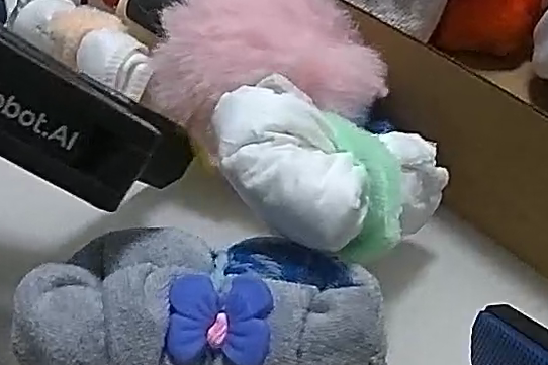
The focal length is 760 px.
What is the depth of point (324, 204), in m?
0.139
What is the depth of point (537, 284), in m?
0.189
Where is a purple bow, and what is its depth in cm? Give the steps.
Position in the image: (224, 324)
Opposite edges: (168, 316), (269, 325)
Apparent size = √((269 − 168)² + (325 − 316)²) = 101 px
Physical size ≈ 1.8 cm
Depth = focal length × physical size ÷ apparent size = 760 × 1.8 ÷ 101 = 13.5 cm
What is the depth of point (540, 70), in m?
0.244
